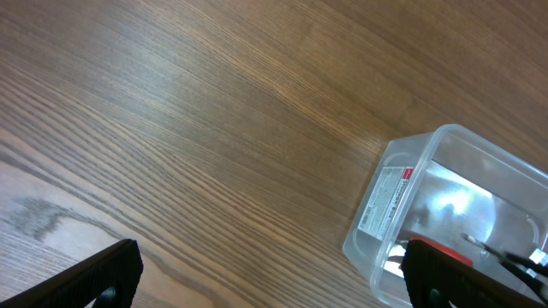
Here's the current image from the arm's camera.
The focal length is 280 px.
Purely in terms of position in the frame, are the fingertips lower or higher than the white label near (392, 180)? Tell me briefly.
In the frame, the fingertips appear lower than the white label near (392, 180).

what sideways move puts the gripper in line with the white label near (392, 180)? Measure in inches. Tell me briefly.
Probably 5 inches to the right.

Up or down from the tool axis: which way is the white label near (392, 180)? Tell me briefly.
Shift down.

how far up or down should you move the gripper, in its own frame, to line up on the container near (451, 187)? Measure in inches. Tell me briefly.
Shift 5 inches down.

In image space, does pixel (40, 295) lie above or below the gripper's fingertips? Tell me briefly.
Pixel (40, 295) appears below the gripper's fingertips in the image.

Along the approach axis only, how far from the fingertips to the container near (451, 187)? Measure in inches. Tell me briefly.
Still 10 inches.

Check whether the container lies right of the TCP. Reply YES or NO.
YES

